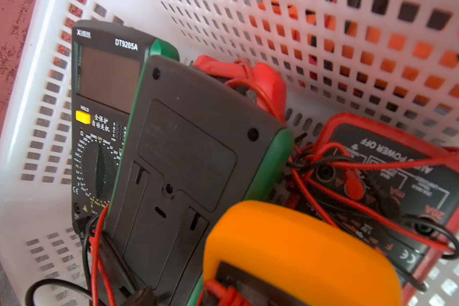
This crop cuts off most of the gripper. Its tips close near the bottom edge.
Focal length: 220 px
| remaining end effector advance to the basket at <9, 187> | 0.104 metres |
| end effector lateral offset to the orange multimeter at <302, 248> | 0.013 metres to the right |
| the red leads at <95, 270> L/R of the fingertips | Left |
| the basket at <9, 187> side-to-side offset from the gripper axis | 0.224 metres to the left |
